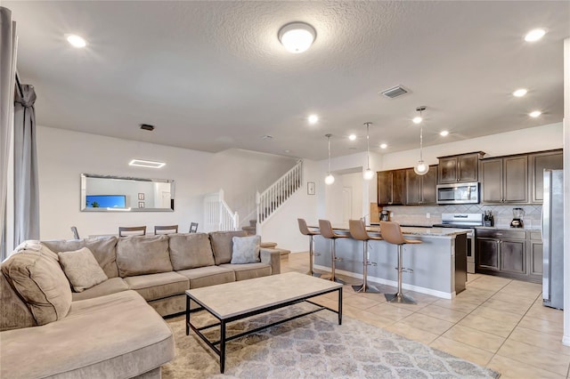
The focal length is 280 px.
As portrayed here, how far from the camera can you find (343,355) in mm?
2379

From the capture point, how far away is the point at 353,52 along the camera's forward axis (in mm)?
2627

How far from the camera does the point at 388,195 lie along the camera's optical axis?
716 centimetres

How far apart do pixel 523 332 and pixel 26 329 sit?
4.30 m

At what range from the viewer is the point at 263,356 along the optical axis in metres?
2.36

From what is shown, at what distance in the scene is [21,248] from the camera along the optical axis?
2.29m

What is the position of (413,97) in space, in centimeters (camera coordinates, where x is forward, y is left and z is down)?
(368, -172, -123)

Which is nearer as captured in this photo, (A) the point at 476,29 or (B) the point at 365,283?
(A) the point at 476,29

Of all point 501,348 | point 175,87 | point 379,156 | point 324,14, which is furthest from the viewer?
point 379,156

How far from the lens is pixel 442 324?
9.98 feet

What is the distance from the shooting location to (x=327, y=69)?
297 centimetres

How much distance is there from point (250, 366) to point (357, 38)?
9.51 feet

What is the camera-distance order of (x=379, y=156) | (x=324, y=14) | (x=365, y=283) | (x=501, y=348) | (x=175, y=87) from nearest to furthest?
(x=324, y=14), (x=501, y=348), (x=175, y=87), (x=365, y=283), (x=379, y=156)

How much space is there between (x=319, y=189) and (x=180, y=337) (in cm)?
640

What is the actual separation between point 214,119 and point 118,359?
12.3 feet

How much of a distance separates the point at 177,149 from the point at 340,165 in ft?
14.4

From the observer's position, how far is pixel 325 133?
5438 mm

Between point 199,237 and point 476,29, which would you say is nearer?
point 476,29

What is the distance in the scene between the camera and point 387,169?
24.3 feet

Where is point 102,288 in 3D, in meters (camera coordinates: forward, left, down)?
(2.76, 1.82, 0.99)

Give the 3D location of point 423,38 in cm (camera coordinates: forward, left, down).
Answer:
(241, -121, -132)

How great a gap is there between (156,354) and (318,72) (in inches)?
114

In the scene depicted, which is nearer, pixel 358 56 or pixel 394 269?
pixel 358 56
